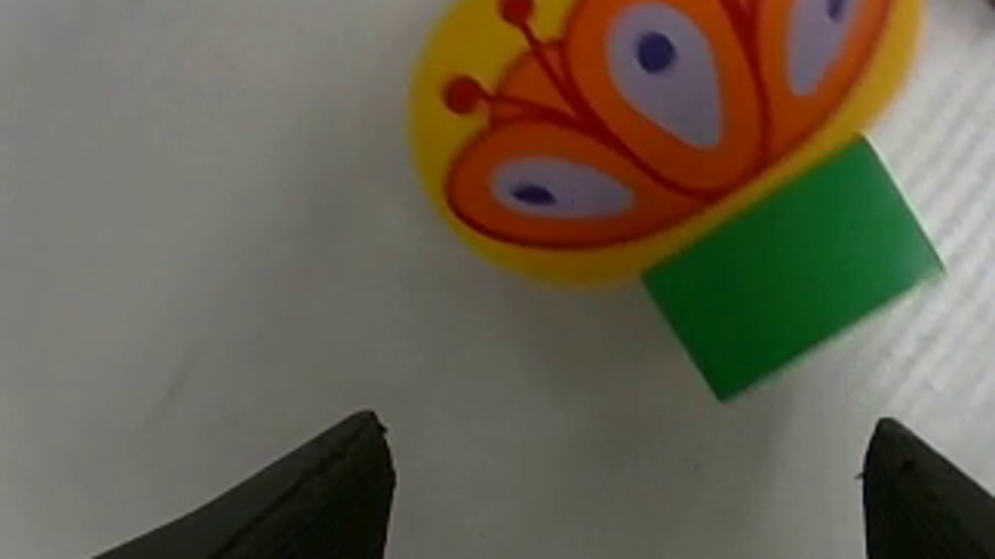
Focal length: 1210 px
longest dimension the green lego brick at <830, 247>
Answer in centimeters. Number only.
3.1
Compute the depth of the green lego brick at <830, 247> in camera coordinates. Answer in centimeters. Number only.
14.3
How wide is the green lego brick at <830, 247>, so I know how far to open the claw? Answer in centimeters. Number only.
1.8
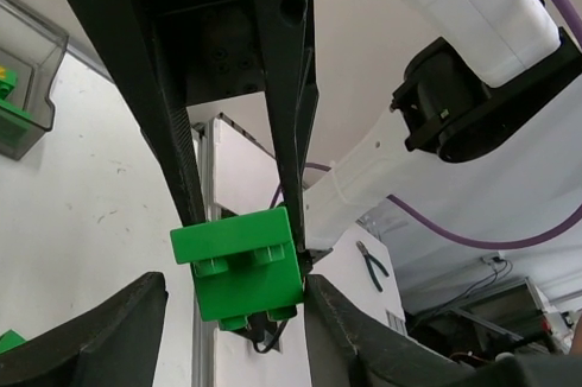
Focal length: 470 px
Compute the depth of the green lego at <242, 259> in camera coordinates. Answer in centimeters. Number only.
13.3
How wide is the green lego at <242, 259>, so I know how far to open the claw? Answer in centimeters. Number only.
3.0
